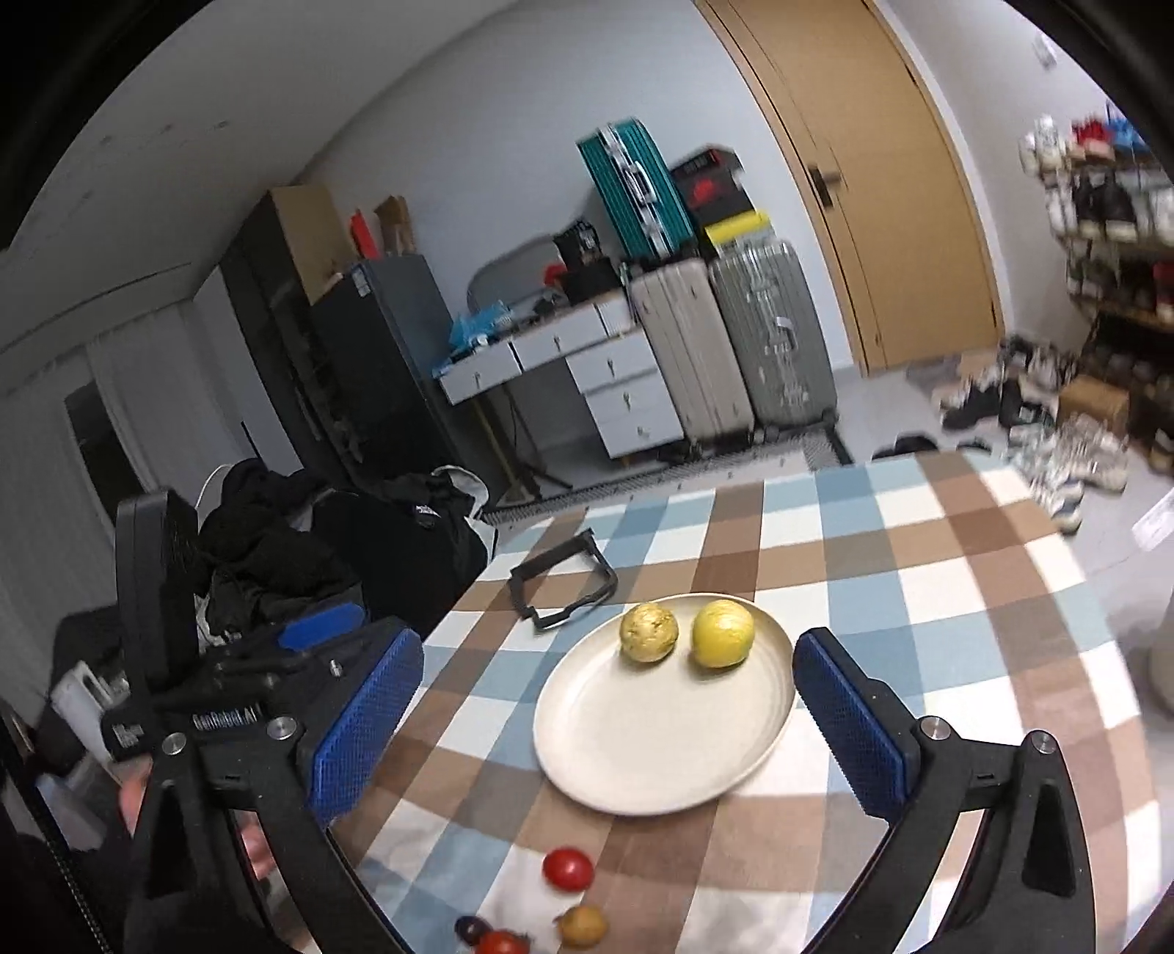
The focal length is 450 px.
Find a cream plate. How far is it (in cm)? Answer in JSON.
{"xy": [646, 749], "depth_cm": 28.5}
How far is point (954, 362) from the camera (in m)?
1.69
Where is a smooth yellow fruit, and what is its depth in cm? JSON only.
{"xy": [723, 633], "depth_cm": 30.3}
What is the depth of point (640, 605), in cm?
36.3
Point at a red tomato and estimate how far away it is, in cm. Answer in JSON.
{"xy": [567, 868], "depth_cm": 19.7}
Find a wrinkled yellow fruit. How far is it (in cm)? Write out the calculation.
Pixel: (648, 633)
Endpoints: (649, 602), (649, 665)
Apparent size = 665 - 602 = 63 px
Real size ~ 5.1 cm
Distance = focal length * real size / apparent size = 450 * 5.1 / 63 = 36.4 cm
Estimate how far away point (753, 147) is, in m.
1.54
